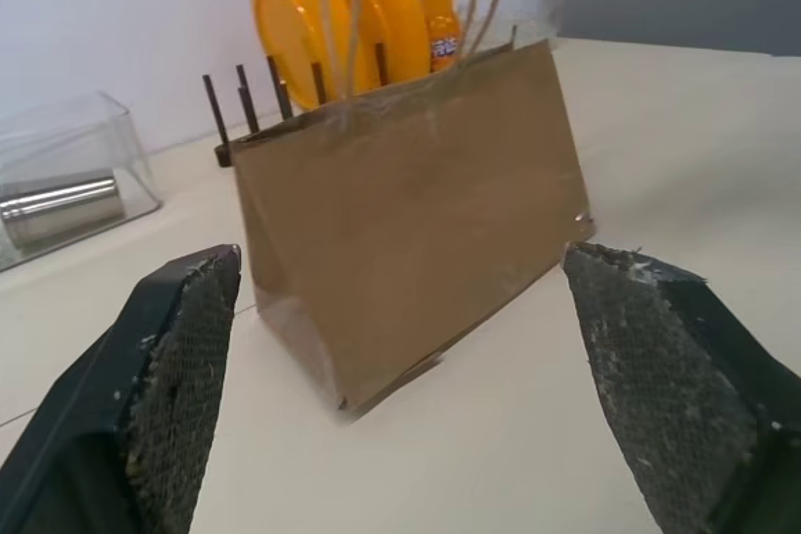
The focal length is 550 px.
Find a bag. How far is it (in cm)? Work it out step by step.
Position in the image: (405, 208)
Opposite edges: (373, 91), (458, 336)
Apparent size = √((458 - 373)² + (336 - 91)²) = 259 px
Physical size ≈ 12.5 cm
Distance = focal length · physical size / apparent size = 550 · 12.5 / 259 = 26.5 cm
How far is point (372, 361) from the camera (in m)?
0.246
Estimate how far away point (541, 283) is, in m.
0.295
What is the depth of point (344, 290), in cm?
24.1
